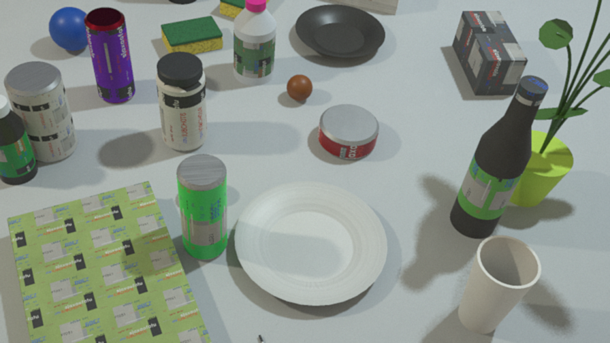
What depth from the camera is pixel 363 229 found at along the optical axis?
0.788 m

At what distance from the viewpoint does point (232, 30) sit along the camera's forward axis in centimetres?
106.9

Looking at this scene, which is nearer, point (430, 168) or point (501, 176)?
point (501, 176)

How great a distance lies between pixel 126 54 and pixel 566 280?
2.135ft

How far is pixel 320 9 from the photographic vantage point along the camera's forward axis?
3.623ft

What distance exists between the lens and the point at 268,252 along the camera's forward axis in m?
0.761

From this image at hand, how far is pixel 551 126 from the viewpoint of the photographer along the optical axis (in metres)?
0.781

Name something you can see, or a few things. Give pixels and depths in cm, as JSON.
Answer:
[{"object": "plate", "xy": [340, 30], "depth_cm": 108.8}, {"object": "bottle", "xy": [254, 44], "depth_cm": 91.8}, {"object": "cup", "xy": [491, 293], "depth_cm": 64.6}]

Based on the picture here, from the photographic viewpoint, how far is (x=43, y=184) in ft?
2.647

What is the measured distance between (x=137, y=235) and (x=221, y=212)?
0.361ft

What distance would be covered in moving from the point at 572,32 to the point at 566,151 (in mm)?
172

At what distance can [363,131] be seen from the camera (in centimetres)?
87.4

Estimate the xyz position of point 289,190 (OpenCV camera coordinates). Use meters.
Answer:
(-0.021, 0.024, 0.815)

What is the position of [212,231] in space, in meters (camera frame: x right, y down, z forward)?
(-0.104, 0.067, 0.709)

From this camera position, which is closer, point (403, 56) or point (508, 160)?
point (508, 160)

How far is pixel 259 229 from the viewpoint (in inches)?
30.52

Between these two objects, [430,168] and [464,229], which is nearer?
[464,229]

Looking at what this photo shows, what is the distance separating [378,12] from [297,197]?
0.485 m
